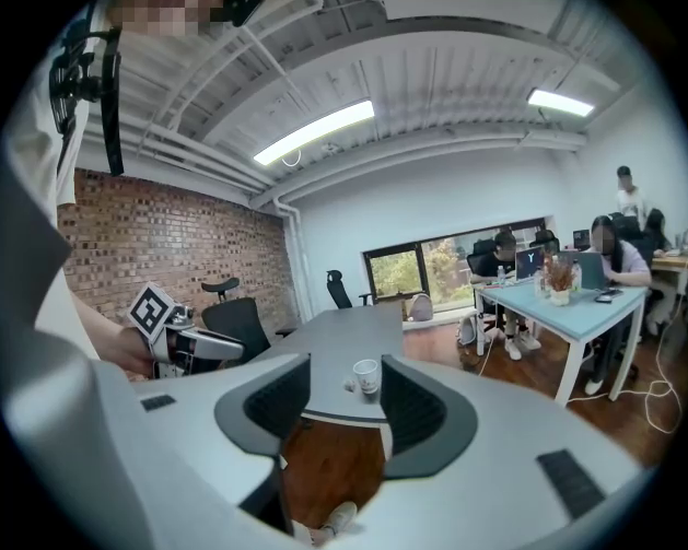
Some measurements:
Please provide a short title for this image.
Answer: Wrist-Camera View of a Shared Workspace
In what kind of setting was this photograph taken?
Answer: The photograph was taken in an office with desks, chairs and people working.
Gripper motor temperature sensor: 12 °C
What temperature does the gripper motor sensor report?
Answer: The gripper motor sensor reports a temperature of 12 °C.
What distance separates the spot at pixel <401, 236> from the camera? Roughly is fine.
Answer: 238 centimetres
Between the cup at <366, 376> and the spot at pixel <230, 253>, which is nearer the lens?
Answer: the cup at <366, 376>
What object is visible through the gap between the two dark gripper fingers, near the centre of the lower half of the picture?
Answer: It is a white cup with a printed pattern.
